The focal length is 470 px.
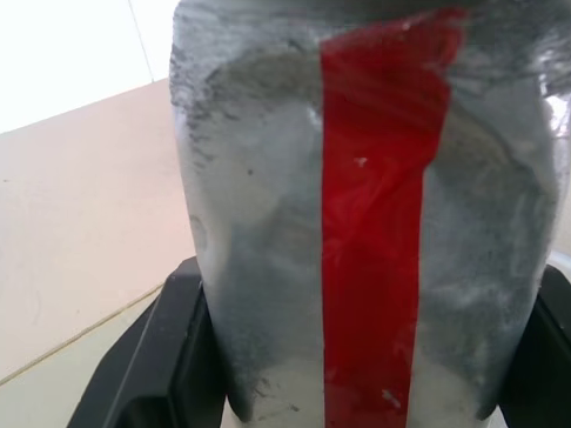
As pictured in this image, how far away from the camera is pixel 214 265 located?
0.062 meters

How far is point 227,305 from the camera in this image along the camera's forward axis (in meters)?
0.064

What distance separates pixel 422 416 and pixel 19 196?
1.286 feet

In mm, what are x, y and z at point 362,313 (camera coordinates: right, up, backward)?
(10, -13, -58)

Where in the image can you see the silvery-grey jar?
(377, 246)

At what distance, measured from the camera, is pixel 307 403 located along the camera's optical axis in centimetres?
6.7

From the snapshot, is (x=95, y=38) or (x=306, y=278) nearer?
(x=306, y=278)

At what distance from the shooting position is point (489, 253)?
0.055 m

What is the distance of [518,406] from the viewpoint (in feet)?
0.229

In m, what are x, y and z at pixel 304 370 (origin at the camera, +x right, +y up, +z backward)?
(0.003, -0.022, -0.064)

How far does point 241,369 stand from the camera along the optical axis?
0.069 metres

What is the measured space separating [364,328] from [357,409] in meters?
0.015

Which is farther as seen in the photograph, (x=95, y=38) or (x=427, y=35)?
(x=95, y=38)

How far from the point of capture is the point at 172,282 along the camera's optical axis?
7.4cm

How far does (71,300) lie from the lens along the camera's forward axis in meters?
0.250

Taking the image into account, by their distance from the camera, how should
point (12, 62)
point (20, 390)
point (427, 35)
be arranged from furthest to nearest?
point (12, 62)
point (20, 390)
point (427, 35)
